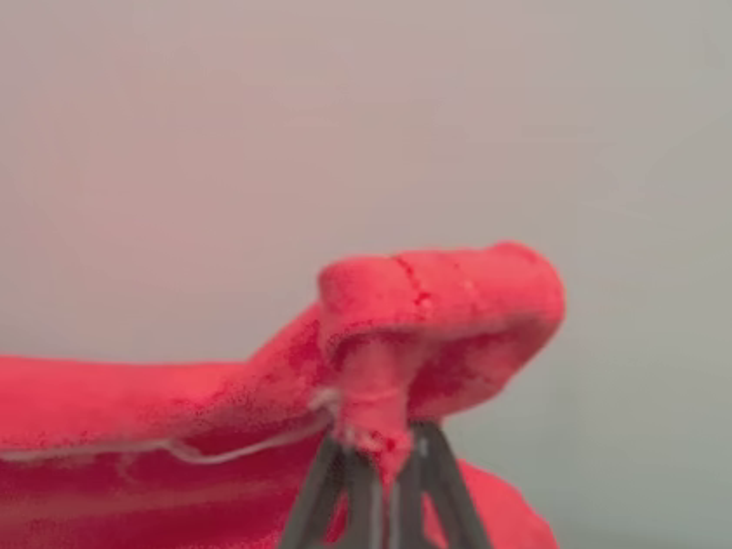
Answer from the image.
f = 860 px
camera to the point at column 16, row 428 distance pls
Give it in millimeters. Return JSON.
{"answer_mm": 155}
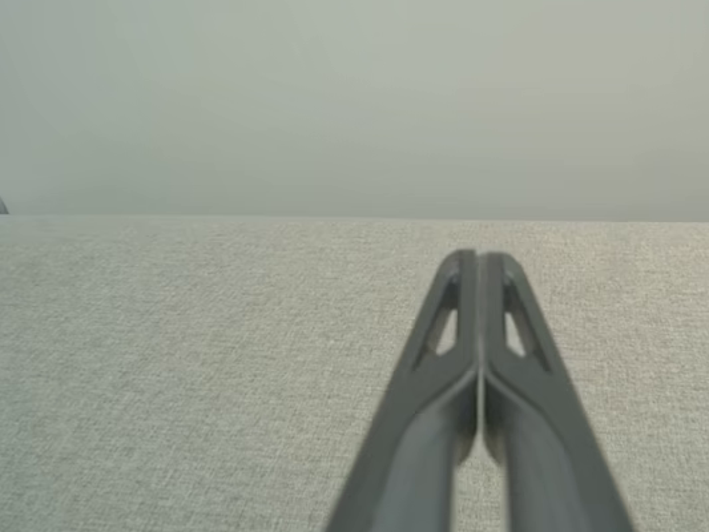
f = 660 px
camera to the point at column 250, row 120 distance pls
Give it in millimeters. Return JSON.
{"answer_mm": 710}
